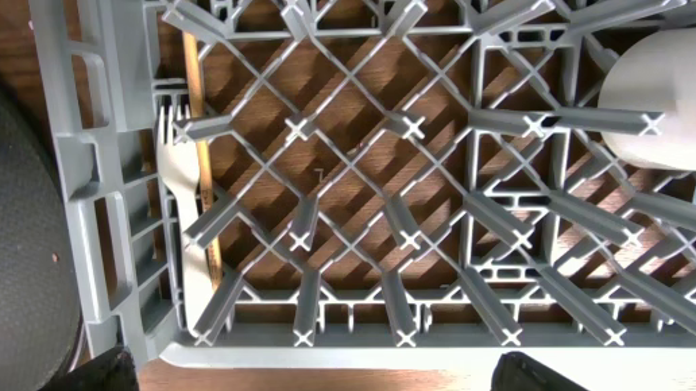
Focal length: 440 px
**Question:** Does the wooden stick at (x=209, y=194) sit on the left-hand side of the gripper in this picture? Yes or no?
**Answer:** yes

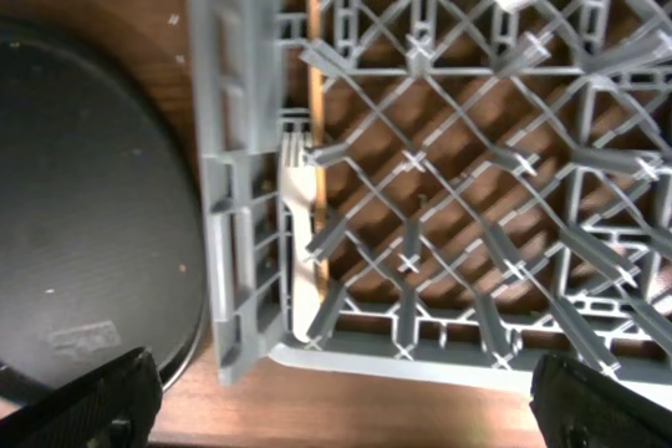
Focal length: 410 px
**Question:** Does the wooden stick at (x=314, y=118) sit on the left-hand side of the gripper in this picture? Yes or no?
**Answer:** yes

